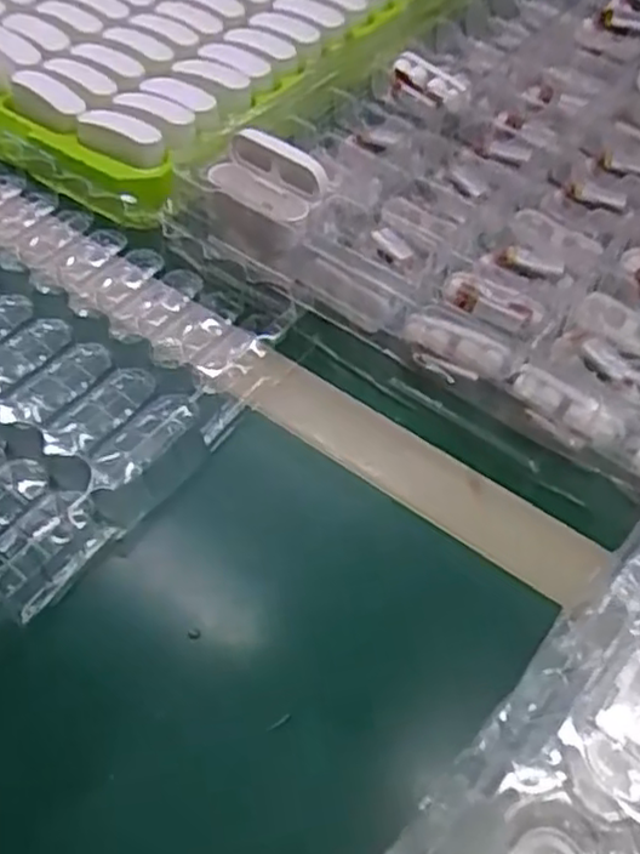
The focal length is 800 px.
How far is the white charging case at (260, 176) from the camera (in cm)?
44.9
